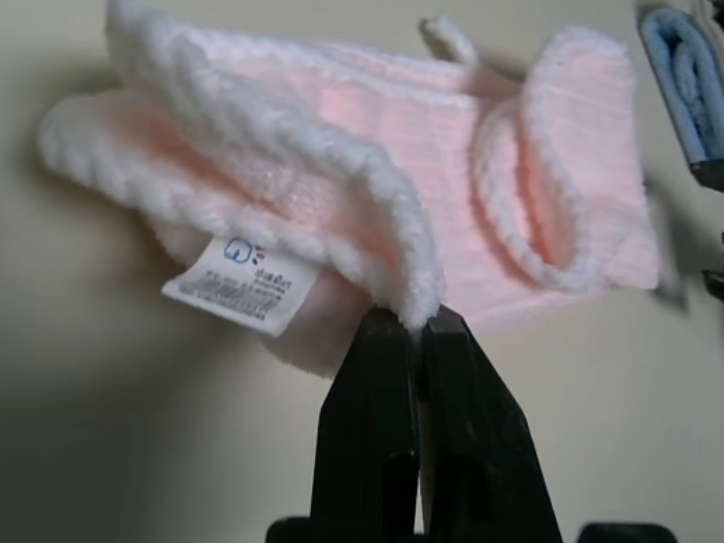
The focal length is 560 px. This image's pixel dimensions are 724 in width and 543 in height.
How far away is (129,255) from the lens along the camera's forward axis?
16.2 centimetres

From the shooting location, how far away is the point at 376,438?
0.076 m

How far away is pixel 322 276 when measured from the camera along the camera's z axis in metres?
0.122

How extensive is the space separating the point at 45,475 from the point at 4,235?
0.061m

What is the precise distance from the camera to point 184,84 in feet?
0.356

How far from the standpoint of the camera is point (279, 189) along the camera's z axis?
4.62 inches

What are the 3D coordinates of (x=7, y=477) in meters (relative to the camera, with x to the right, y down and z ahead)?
(-0.084, 0.049, 0.132)

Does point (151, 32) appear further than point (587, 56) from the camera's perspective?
No

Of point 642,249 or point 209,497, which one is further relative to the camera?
point 642,249

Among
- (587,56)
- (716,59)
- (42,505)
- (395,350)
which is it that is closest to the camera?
(395,350)

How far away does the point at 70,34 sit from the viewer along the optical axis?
164 mm

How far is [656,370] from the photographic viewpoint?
1.214 feet

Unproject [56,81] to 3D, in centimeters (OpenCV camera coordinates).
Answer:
(-8.8, -5.5, 15.8)

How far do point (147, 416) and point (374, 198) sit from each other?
94 millimetres

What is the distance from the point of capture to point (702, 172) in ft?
1.200

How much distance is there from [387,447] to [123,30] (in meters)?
0.095

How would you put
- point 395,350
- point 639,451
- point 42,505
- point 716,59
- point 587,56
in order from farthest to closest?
point 716,59 → point 639,451 → point 587,56 → point 42,505 → point 395,350

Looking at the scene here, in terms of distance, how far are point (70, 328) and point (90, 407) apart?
22mm

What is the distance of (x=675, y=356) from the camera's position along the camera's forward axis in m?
0.395

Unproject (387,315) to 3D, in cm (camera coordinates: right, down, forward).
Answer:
(0.5, 0.9, 10.7)

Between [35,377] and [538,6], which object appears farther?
[538,6]
